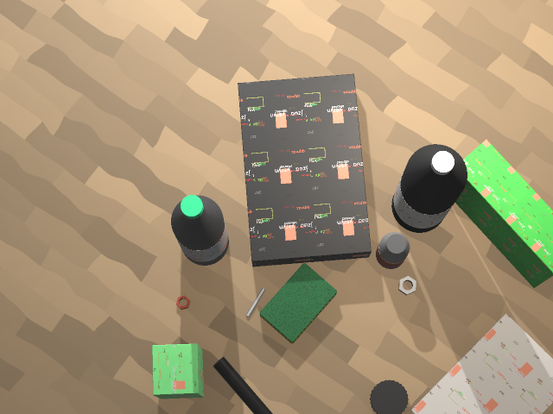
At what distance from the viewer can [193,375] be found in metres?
1.851

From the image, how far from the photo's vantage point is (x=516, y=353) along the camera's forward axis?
1.969 meters

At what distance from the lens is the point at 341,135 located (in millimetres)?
1993

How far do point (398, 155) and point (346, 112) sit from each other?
11.8 cm

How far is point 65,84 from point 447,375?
76.9cm

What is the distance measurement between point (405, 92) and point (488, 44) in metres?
0.160

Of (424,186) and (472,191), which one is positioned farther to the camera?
(472,191)

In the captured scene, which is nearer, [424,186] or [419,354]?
[424,186]

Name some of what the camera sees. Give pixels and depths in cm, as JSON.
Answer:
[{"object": "bottle", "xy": [392, 250], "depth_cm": 191.0}]

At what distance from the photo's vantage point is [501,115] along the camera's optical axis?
205.7 cm

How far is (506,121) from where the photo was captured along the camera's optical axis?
6.743 feet

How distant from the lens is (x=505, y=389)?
1.958 m

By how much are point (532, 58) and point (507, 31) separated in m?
0.060

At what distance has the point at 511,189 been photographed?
1874 millimetres

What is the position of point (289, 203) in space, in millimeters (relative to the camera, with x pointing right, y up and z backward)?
(19, 5, -1972)

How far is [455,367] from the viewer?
77.37 inches

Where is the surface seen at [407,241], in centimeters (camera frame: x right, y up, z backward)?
(20.0, -5.2, -194.0)

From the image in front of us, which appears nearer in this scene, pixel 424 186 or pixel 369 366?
pixel 424 186
